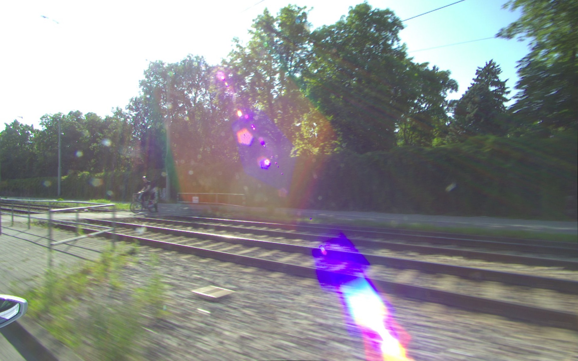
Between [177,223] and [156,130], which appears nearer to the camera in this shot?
[177,223]

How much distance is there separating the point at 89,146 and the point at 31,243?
50.2 meters

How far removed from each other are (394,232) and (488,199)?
599 centimetres

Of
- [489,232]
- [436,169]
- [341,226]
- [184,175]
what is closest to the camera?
[489,232]

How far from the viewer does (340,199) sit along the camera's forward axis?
16335 millimetres

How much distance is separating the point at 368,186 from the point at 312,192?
3.36 meters

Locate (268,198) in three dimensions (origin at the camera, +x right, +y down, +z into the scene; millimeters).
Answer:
(-1355, 767, 19222)

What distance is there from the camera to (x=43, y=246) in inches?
283

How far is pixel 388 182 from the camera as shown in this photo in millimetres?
14776

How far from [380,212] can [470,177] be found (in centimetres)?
415

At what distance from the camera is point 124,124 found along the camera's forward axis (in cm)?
4127

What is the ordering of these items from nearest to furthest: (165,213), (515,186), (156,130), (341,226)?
(341,226)
(515,186)
(165,213)
(156,130)

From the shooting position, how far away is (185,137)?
29.2 meters

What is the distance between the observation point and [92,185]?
3429 cm

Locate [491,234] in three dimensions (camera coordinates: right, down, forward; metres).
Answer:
(5.71, 1.31, 8.35)

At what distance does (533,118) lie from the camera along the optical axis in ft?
44.0

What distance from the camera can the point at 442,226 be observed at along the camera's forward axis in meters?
10.2

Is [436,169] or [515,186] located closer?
[515,186]

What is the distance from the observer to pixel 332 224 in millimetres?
10880

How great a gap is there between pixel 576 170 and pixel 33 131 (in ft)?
284

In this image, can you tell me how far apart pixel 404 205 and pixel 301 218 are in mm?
5496

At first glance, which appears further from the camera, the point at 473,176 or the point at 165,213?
the point at 165,213

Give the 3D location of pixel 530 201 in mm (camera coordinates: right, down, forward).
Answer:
(9476, 568, 11604)
